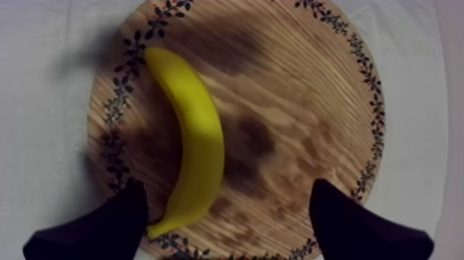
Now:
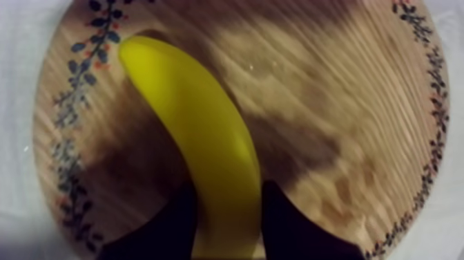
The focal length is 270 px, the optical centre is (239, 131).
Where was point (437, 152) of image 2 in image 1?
[378, 110]
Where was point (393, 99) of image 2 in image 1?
[329, 77]
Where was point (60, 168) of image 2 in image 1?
[109, 153]
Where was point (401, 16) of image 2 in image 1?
[321, 19]
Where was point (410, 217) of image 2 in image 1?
[373, 165]
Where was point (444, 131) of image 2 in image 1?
[379, 93]
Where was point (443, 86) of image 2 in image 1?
[367, 59]
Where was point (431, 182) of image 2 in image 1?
[381, 134]
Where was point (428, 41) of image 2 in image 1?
[346, 31]
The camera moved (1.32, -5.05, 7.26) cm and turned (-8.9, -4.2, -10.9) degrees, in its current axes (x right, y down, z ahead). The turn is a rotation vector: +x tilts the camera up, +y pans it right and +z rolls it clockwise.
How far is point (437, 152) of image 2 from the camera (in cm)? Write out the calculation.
Match in image 1: (378, 110)
Lens distortion: too large to triangulate
Depth by eye: about 18.4 cm
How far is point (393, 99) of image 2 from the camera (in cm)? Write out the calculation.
Match in image 1: (329, 77)
Lens distortion: too large to triangulate
Depth by eye: about 16.4 cm
